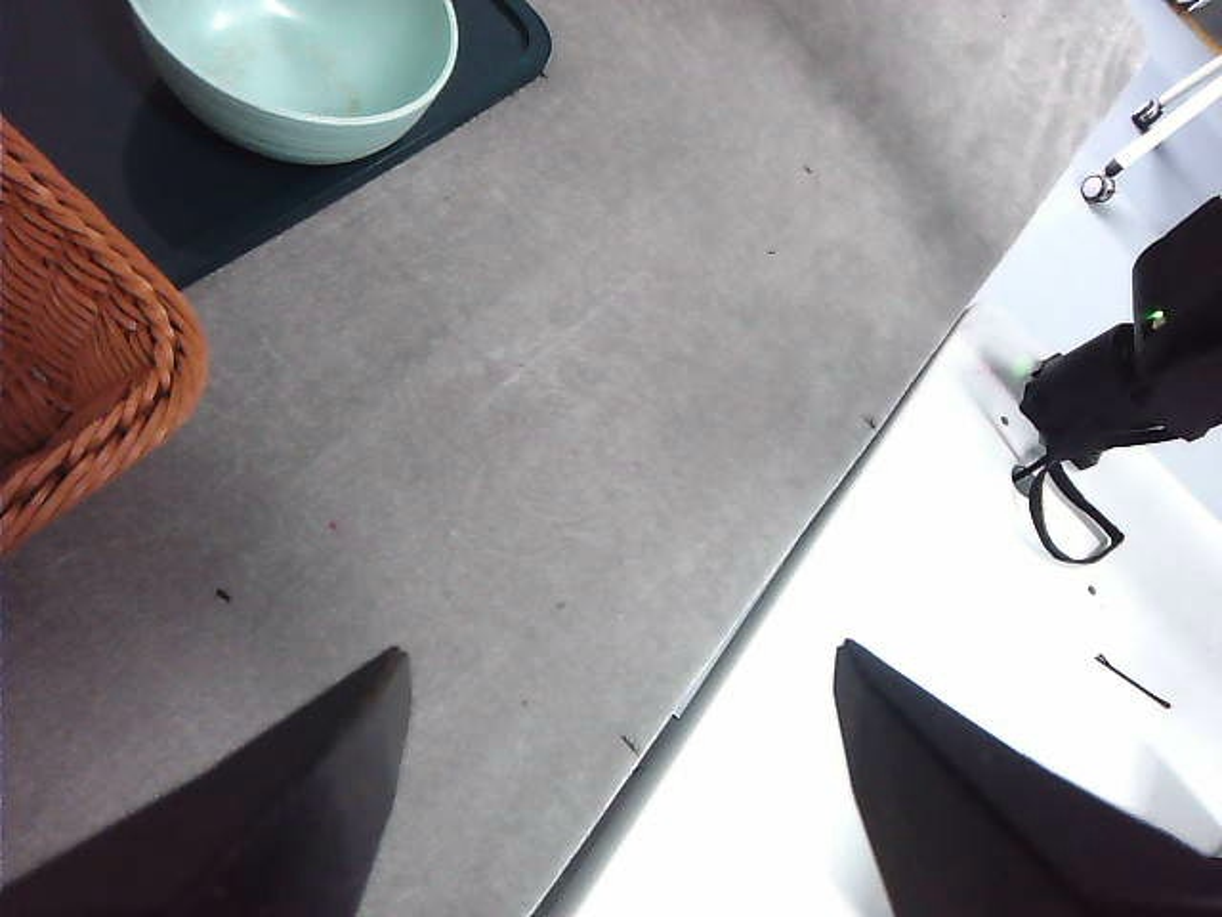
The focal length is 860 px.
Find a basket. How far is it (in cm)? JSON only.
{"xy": [77, 363], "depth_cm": 27.8}
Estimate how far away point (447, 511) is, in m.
0.340
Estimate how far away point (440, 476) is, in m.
0.343
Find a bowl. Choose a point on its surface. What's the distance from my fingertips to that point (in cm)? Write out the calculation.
Where the fingertips would meet: pixel (632, 668), depth ~ 12.3 cm
Bowl: pixel (296, 67), depth ~ 37.9 cm
Ahead = object depth - fingertip depth = 37.9 - 12.3 = 25.6 cm
Right of the fingertips ~ -14.4 cm
Down from the fingertips ~ -20.0 cm
Straight-line distance = sqrt(ahead**2 + right**2 + down**2) = sqrt(25.6**2 + (-14.4)**2 + (-20.0)**2) = 35.5 cm
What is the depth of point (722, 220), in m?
0.465
